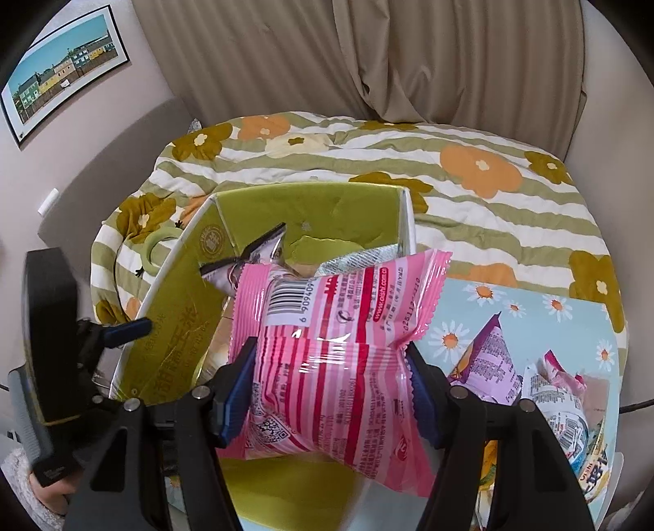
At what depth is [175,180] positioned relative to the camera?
823 mm

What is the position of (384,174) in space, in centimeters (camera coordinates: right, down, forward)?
(17.6, -32.4, 72.3)

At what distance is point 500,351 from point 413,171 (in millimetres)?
672

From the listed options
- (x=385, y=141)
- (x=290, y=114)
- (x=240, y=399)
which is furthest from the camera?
(x=290, y=114)

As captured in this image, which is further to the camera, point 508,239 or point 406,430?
point 508,239

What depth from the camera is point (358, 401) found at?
88 mm

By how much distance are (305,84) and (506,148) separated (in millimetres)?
984

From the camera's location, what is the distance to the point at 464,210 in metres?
0.588

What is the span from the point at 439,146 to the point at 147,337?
0.936 metres

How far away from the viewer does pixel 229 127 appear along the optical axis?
0.944 meters

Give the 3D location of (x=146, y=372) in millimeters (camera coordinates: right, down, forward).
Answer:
(-202, 105, 210)

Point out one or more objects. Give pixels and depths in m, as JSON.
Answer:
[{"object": "pink striped snack bag", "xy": [335, 355], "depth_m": 0.094}, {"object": "bedspread", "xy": [491, 196], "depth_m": 0.616}, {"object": "blue daisy-print sheet", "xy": [511, 302], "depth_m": 0.278}]

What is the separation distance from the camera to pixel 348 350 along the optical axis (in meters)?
0.094

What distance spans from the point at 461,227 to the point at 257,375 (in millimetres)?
633

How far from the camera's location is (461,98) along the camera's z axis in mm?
830

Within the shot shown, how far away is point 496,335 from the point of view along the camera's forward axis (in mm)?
194

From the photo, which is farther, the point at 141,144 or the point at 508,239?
the point at 141,144

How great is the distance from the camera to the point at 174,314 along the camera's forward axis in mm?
255
